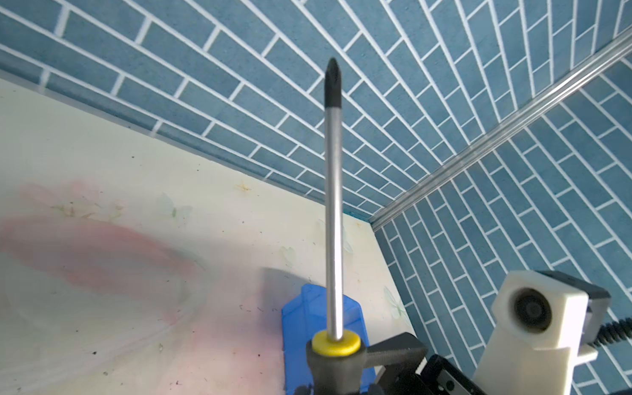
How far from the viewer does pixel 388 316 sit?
2.084 ft

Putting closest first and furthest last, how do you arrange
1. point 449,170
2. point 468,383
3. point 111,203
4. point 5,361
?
1. point 468,383
2. point 5,361
3. point 111,203
4. point 449,170

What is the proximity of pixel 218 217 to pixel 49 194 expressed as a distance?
0.18 meters

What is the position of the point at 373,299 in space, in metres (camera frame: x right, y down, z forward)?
(0.133, 0.222, 0.629)

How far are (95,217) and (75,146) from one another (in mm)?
88

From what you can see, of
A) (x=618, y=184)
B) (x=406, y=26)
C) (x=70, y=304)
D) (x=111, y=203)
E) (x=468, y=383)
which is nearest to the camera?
(x=468, y=383)

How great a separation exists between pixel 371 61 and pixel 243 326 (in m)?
0.42

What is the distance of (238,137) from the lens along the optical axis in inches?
20.41

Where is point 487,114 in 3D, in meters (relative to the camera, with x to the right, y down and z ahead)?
(0.402, -0.176, 0.658)

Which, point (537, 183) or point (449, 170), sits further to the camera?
point (449, 170)

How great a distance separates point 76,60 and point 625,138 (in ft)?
3.03

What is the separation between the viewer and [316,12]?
40.3cm

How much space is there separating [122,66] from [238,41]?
14.4cm

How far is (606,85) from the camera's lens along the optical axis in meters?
0.59

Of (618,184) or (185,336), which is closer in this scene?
(185,336)

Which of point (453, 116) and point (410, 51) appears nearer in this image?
point (410, 51)

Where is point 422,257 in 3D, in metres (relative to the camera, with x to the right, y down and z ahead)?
(0.299, 0.160, 0.768)

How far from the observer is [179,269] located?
351 mm

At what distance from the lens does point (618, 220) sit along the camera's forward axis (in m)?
0.52

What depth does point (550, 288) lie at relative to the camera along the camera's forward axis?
116mm

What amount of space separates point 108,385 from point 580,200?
82.0cm

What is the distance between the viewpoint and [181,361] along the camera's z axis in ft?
0.96

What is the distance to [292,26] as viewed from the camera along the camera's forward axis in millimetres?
407
